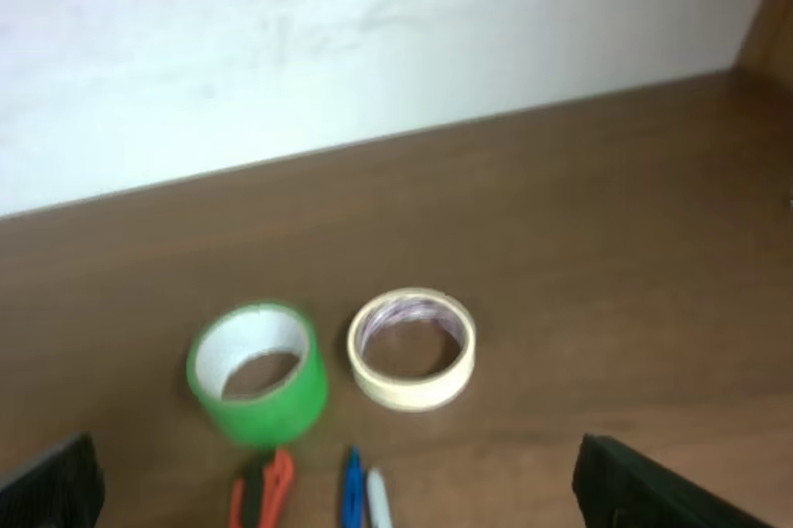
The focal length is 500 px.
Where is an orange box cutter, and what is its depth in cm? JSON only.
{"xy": [259, 493], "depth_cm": 30.9}
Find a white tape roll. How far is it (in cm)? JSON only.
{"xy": [405, 305], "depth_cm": 39.4}
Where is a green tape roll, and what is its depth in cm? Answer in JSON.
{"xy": [262, 421], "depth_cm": 32.0}
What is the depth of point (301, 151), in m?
0.622
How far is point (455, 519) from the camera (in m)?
0.290
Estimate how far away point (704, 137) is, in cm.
51.7
